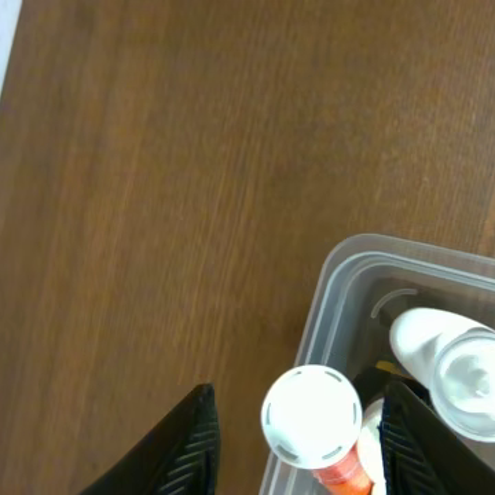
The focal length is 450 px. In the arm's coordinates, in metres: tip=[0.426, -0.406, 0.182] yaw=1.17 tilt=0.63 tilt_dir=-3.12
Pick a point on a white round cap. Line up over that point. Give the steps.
White round cap: pixel (310, 414)
Spot straight below the gripper: (389, 338)
Offset right in the image: about -0.012 m
Offset up in the image: about -0.015 m
Image right, in the arm's axes = (cos(yaw), sin(yaw)) = (cos(1.17), sin(1.17)) = (0.390, 0.921)
Image up, in the arm's axes = (-sin(yaw), cos(yaw)) = (-0.921, 0.390)
Move = offset right * image right + offset up * image up = -0.012 * (0.390, 0.921) + (-0.015) * (-0.921, 0.390) = (0.009, -0.017) m
Goal = tip + move = (0.426, -0.406) + (0.009, -0.017) = (0.435, -0.423) m
Distance to move = sqrt(0.009^2 + (-0.017)^2) = 0.019 m
Lined up before the move (within 0.02 m)? 0.019 < 0.02, so yes
